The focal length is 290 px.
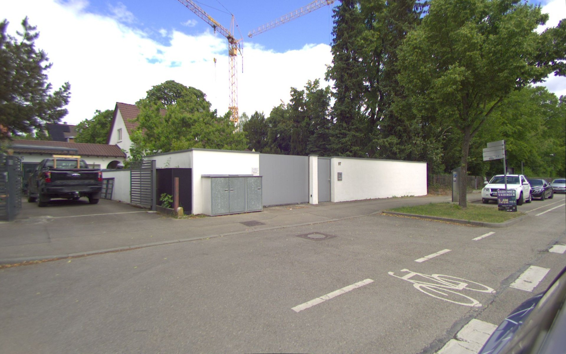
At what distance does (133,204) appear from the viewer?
11423 millimetres

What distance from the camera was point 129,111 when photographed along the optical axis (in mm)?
27910

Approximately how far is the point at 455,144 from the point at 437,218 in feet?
49.4

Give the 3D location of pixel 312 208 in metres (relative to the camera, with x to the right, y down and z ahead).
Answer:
(1.34, 1.34, 11.67)

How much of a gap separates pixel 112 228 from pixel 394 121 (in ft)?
60.2

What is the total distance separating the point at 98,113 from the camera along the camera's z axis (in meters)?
35.5

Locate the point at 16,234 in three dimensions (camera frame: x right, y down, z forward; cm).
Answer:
(-558, 123, 622)

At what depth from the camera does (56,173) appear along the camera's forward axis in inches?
403

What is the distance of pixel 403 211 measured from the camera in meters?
11.1

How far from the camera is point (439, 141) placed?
22069 mm

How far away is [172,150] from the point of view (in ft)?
41.8

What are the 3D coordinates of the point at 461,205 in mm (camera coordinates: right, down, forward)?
(7541, 1272, 12090)

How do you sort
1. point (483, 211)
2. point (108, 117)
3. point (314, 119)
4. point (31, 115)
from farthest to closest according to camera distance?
1. point (108, 117)
2. point (314, 119)
3. point (483, 211)
4. point (31, 115)

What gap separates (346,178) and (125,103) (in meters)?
23.8

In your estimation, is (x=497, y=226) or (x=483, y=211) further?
(x=483, y=211)

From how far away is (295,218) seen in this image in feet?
31.7

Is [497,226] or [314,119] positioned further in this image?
[314,119]

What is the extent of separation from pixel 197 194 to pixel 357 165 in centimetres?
914

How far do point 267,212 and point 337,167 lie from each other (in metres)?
5.58

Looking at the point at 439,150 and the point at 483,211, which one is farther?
the point at 439,150

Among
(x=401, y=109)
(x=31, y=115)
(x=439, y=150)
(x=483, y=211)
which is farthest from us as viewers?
(x=439, y=150)

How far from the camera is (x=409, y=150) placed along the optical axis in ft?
64.5

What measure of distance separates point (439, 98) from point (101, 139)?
112 feet
